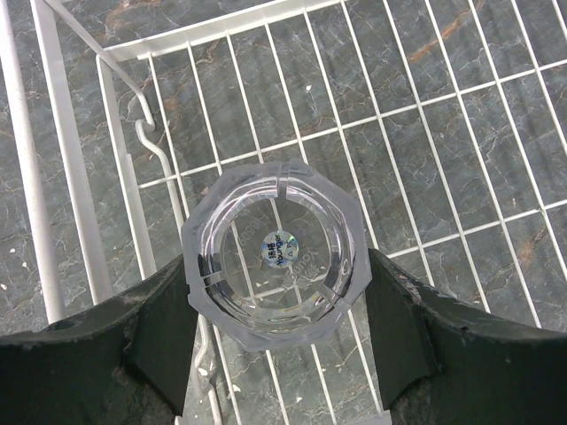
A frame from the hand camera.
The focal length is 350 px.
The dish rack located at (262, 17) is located 16.1 centimetres from the end effector's fingertips.
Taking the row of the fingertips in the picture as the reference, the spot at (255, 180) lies above it.
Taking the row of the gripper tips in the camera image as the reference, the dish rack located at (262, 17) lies above it.
